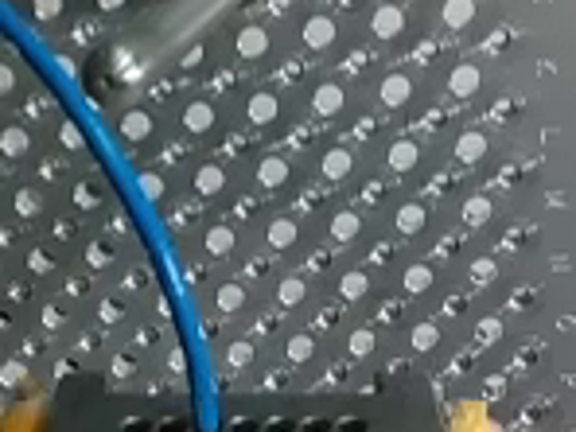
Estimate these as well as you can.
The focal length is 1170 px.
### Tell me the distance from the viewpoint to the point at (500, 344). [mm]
371 mm.

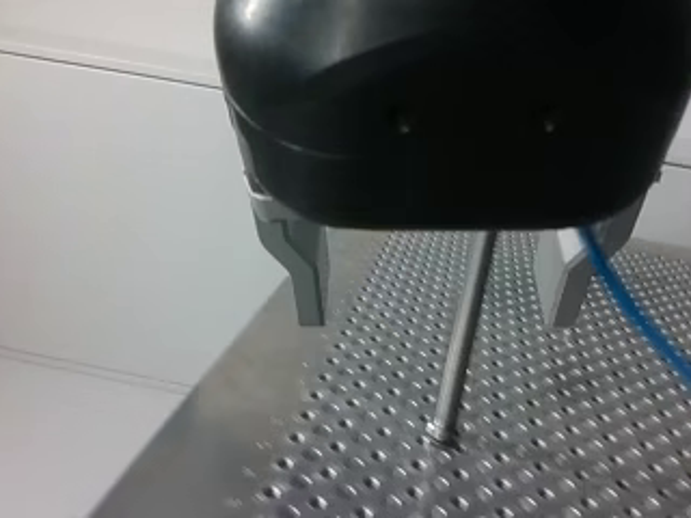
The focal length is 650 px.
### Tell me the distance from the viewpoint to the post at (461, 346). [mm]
310 mm.

